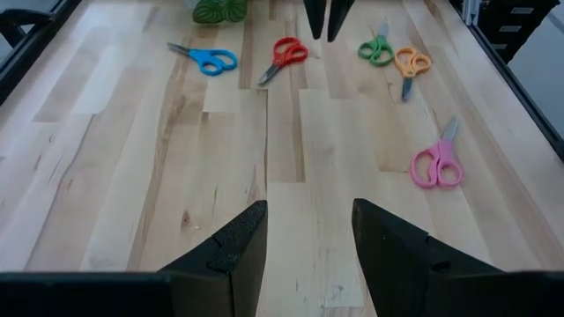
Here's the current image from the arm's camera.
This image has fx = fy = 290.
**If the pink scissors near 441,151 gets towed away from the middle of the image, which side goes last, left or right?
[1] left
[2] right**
1

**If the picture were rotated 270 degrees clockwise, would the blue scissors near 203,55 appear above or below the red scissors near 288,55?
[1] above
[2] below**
2

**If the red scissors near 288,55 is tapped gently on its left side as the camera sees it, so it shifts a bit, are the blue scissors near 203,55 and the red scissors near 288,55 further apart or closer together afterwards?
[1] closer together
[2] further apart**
2

